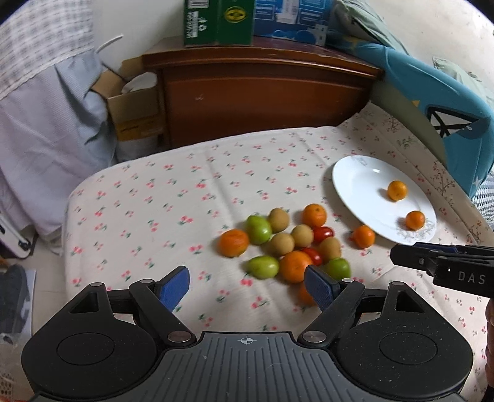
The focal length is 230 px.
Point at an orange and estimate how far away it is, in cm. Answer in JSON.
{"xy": [294, 264], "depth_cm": 22.5}
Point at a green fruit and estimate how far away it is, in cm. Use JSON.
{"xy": [263, 267], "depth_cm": 22.9}
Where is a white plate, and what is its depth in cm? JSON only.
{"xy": [361, 179], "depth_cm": 36.1}
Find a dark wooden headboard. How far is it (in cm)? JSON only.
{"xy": [215, 92], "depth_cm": 38.0}
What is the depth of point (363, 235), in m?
0.263
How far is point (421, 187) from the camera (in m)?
0.350
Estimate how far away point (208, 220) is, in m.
0.284
